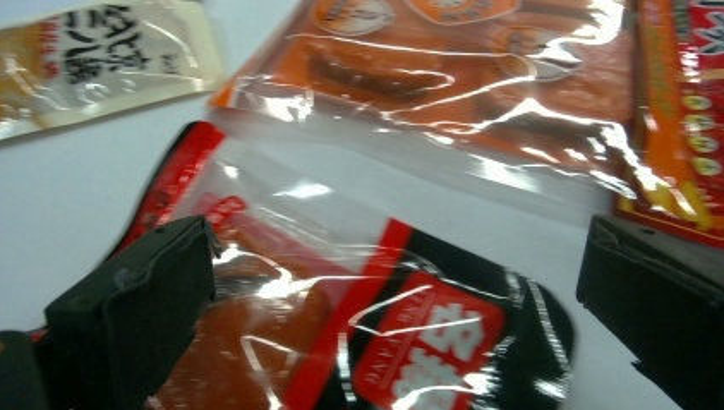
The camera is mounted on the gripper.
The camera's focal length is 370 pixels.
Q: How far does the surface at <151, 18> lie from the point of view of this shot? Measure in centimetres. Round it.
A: 19 centimetres
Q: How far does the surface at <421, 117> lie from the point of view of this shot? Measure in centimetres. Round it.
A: 16 centimetres
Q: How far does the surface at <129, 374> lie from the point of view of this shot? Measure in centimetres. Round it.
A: 6 centimetres
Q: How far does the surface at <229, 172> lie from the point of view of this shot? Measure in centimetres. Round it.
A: 15 centimetres
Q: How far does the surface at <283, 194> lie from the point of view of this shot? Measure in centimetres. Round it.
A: 15 centimetres
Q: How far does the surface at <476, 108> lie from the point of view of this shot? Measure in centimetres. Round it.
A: 16 centimetres
